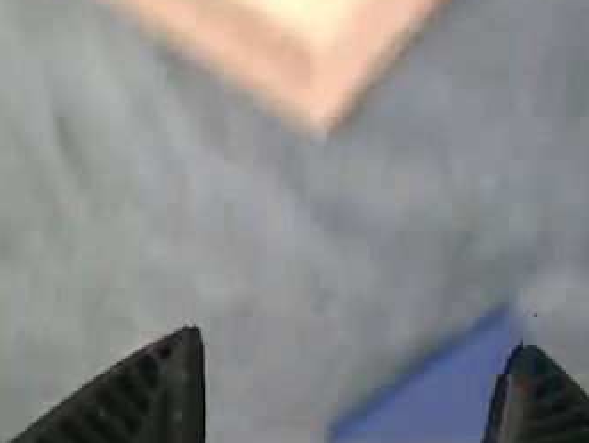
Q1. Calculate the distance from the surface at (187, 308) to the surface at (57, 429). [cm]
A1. 11.8cm.

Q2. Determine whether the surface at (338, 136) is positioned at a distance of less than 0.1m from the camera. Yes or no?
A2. No.

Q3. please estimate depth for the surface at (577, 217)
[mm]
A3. 202mm.

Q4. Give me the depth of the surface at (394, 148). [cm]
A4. 19.3cm.

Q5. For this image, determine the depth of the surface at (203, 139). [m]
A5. 0.193m.

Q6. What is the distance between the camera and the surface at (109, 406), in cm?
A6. 11.1cm.

